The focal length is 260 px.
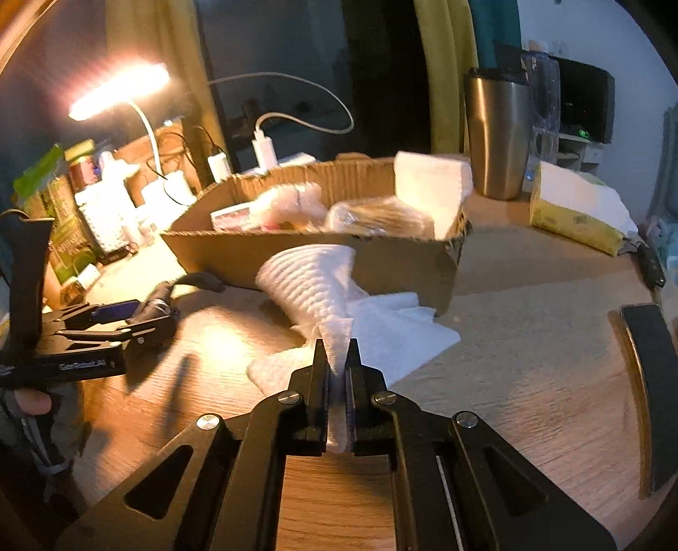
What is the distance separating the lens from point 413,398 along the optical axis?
13.3 centimetres

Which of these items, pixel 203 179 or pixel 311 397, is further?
pixel 203 179

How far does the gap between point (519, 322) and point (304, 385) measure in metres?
0.156

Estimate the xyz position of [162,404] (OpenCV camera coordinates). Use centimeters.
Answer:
(-13.2, 9.7, 14.7)

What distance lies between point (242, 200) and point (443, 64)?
0.769 meters

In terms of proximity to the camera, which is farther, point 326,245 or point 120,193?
point 120,193

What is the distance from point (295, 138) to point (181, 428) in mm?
791

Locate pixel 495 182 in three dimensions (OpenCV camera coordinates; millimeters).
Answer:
(192, -114, 267)

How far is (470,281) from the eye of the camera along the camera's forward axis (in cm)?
19.1

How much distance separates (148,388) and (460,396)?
9.01 inches

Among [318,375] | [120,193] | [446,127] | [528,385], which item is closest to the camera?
[318,375]

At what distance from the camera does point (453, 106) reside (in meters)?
0.661

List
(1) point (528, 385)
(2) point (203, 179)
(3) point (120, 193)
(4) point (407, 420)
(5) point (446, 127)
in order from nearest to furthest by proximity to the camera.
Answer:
1. (4) point (407, 420)
2. (1) point (528, 385)
3. (3) point (120, 193)
4. (2) point (203, 179)
5. (5) point (446, 127)

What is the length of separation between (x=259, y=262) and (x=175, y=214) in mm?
325

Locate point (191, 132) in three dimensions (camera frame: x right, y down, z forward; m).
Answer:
(-0.308, -0.300, 0.426)

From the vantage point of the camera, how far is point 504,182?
261 mm

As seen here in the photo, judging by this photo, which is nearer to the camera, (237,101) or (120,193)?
(120,193)

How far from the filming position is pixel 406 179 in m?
0.215

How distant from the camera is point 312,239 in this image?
0.482 ft

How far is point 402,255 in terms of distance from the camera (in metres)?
0.138

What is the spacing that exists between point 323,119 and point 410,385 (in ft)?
2.234

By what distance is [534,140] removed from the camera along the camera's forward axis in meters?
0.276

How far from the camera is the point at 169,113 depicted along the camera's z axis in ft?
1.325
